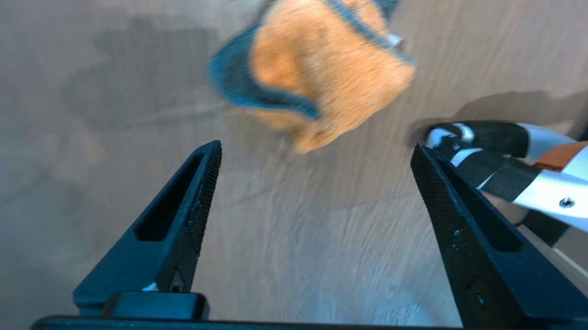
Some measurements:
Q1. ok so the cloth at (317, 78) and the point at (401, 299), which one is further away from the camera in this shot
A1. Probably the point at (401, 299).

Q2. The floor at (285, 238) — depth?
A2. 34.1 cm.

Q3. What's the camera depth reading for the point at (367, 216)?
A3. Looks like 36.4 cm.

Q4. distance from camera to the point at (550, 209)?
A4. Estimated at 23.7 cm.

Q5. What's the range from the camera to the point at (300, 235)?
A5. That's 34.6 cm.

